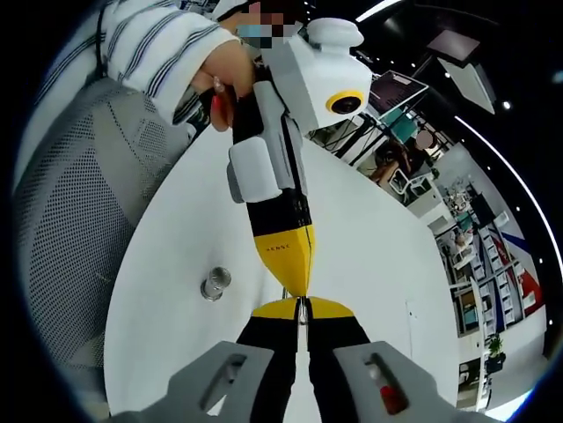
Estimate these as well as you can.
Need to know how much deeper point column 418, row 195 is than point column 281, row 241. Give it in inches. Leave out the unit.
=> 113
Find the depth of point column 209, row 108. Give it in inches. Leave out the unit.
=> 5
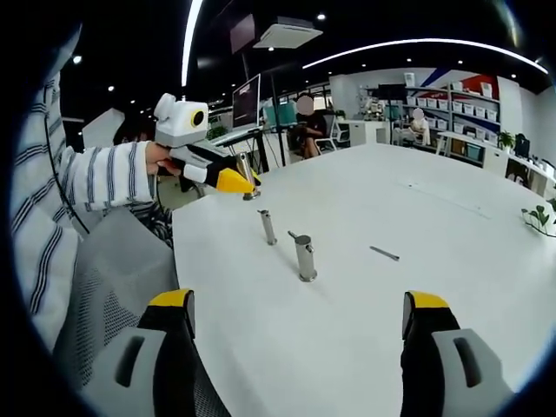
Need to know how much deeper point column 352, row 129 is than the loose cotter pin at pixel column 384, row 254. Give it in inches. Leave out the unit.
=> 116
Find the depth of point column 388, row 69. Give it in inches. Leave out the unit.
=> 141
